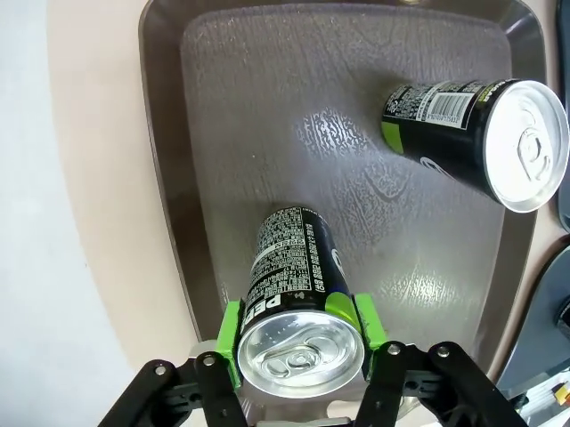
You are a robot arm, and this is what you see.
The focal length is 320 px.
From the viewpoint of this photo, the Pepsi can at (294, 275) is 13.8cm away.
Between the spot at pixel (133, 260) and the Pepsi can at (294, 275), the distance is 16.1cm.
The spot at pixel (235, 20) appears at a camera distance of 17.8cm.
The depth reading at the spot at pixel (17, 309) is 25.5cm.
